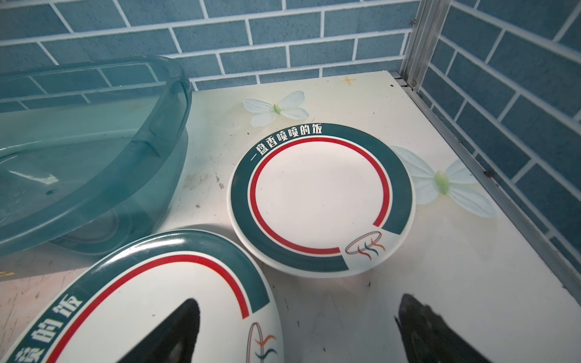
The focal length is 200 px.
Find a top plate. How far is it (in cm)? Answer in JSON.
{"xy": [321, 202], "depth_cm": 21.4}
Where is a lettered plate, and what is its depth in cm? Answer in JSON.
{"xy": [180, 282], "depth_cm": 17.1}
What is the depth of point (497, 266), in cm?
16.8
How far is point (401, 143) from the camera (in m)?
0.270
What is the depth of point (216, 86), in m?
0.413
